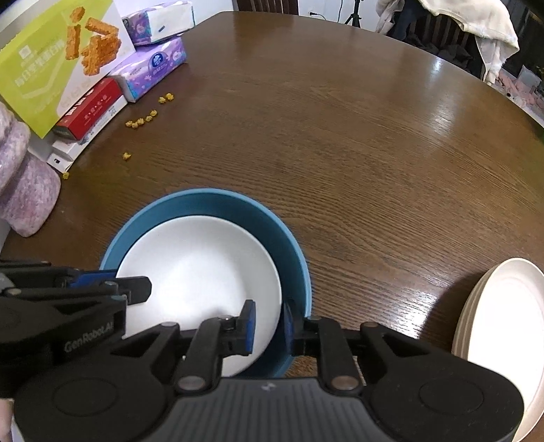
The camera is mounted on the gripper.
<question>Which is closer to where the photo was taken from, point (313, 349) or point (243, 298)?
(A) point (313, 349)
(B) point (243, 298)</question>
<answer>A</answer>
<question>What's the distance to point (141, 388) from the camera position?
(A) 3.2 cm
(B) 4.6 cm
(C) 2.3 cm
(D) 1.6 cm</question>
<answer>B</answer>
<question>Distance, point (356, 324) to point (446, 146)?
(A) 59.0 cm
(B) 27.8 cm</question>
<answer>B</answer>
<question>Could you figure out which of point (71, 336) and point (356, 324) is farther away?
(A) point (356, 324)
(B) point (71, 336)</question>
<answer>A</answer>
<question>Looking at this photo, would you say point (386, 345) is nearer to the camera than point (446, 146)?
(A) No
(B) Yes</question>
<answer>B</answer>
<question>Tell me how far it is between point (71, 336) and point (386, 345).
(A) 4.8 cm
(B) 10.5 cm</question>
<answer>B</answer>
